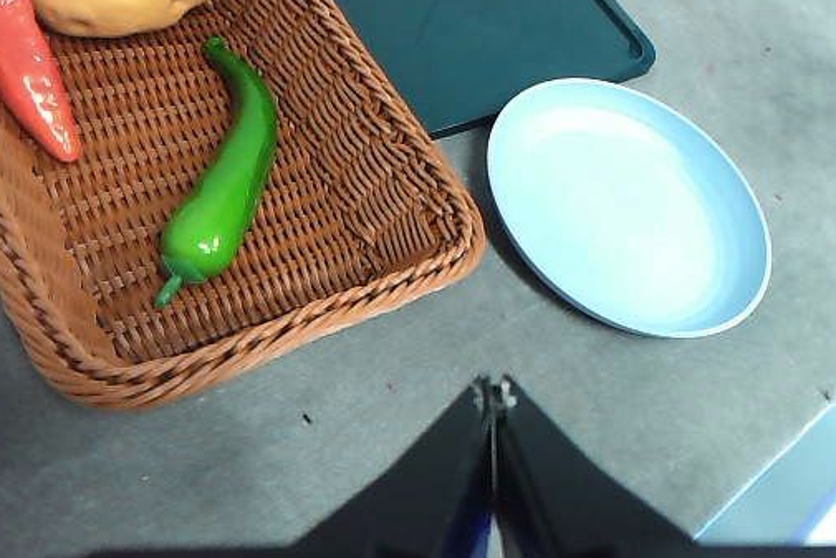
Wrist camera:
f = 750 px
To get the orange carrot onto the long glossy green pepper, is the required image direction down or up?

down

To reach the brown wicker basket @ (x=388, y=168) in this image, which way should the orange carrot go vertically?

down

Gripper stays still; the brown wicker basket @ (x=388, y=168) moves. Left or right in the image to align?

right

